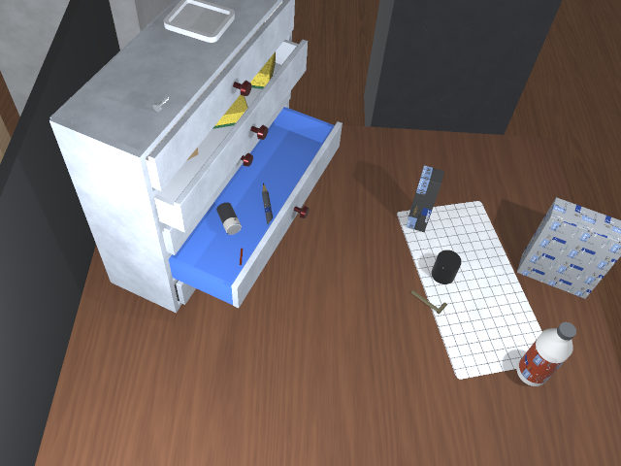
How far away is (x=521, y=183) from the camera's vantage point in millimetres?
1563

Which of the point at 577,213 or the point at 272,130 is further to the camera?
the point at 272,130

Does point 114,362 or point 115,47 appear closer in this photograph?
point 114,362

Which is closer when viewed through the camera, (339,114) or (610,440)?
(610,440)

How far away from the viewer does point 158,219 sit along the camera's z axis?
1.052 m

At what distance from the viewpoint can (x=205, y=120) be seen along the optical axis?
1.044 meters

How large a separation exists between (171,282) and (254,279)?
0.160 meters

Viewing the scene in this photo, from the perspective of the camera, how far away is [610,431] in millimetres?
1201

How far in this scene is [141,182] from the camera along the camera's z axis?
3.163ft

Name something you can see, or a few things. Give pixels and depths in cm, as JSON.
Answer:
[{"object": "marker", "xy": [267, 205], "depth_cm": 132.0}, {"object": "battery", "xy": [228, 218], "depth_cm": 127.1}]

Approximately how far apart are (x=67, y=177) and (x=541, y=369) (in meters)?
0.967

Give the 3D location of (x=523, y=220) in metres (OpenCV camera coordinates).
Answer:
(0.507, -0.029, 1.492)

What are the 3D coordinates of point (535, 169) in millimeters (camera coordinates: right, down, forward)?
(571, -161, 1593)

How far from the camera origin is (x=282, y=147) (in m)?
1.441

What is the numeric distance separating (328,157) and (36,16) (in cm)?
93.4

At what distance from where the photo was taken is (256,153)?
1423mm

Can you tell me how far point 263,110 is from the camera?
3.881 feet

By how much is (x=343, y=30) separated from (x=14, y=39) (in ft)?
6.500
